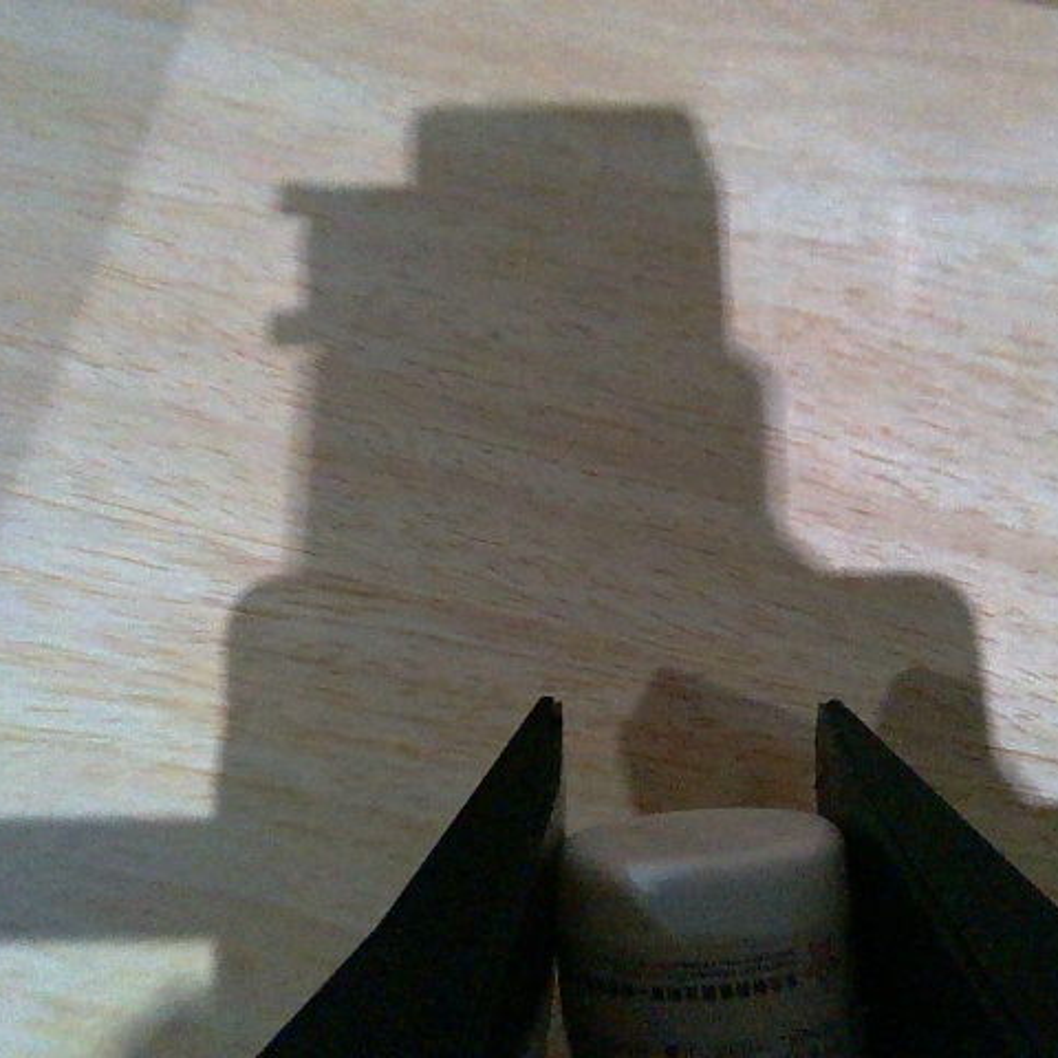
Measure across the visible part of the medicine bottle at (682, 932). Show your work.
Physical size ≈ 2.7 cm
Endpoints: (558, 932), (847, 932)
Apparent size = 847 - 558 = 289 px
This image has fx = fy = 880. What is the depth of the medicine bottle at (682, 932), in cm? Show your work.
Distance = focal length · physical size / apparent size = 880 · 2.7 / 289 = 8.2 cm
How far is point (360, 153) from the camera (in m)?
0.132
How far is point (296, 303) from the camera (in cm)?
12.7
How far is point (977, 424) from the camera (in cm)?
12.6
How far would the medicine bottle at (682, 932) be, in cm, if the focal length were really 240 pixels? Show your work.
Distance = focal length · physical size / apparent size = 240 · 2.7 / 289 = 2.2 cm
